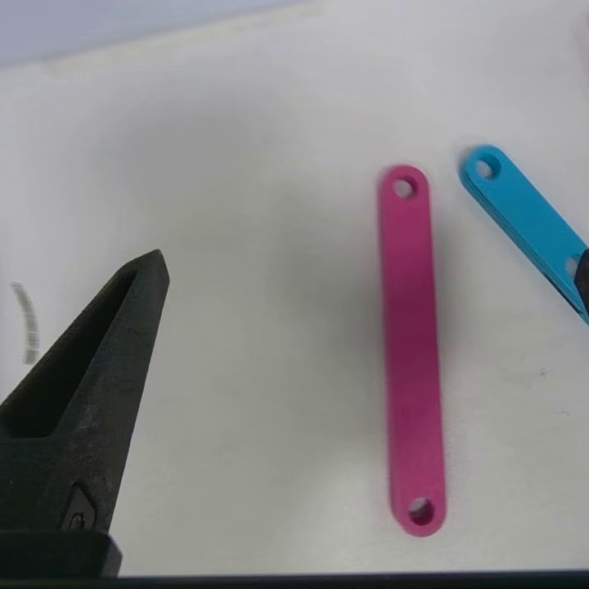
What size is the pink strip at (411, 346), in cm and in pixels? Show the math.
True size ~ 13.1 cm
Endpoints: (405, 166), (419, 536)
Size in pixels = sqrt((419 - 405)**2 + (536 - 166)**2) = 370 px
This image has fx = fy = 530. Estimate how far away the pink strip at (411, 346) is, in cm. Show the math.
Depth = focal length * true size / size in pixels = 530 * 13.1 / 370 = 18.8 cm
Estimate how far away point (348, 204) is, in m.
0.198
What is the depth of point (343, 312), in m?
0.191
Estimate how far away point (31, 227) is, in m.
0.179
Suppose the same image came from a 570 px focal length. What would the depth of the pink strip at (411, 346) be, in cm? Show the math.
Depth = focal length * true size / size in pixels = 570 * 13.1 / 370 = 20.2 cm
